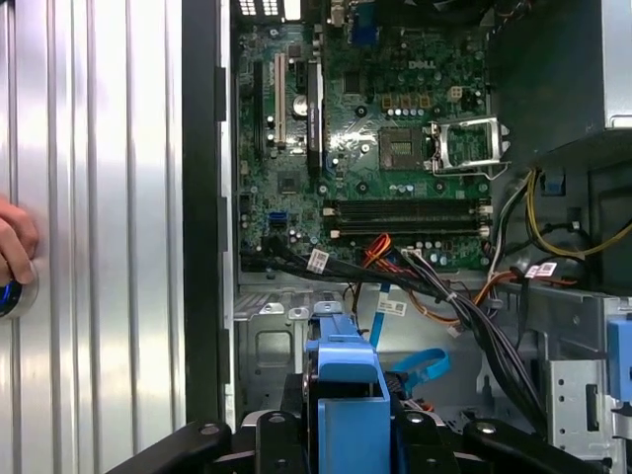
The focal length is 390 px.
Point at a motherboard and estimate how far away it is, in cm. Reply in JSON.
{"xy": [339, 108], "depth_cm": 38.5}
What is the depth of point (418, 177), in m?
0.383
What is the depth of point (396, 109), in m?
0.383
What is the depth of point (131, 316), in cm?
39.8
